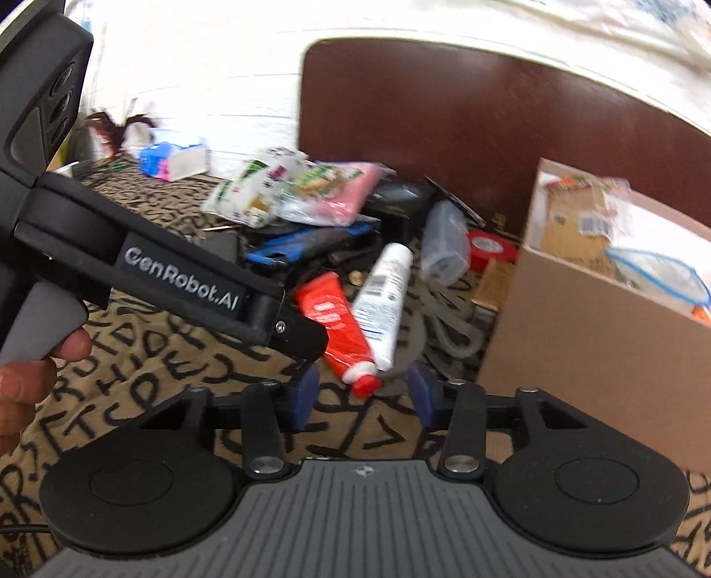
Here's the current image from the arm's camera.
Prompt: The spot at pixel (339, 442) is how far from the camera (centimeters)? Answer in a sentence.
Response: The spot at pixel (339, 442) appears at a camera distance of 17.3 centimeters.

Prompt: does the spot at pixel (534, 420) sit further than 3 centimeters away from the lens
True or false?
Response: True.

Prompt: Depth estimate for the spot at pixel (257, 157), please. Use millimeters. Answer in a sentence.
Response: The range from the camera to the spot at pixel (257, 157) is 363 millimeters.

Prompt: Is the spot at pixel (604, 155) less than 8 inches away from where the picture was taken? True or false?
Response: False.

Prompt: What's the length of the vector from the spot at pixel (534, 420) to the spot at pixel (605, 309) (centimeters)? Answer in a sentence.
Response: The Euclidean distance from the spot at pixel (534, 420) to the spot at pixel (605, 309) measures 9.6 centimeters.

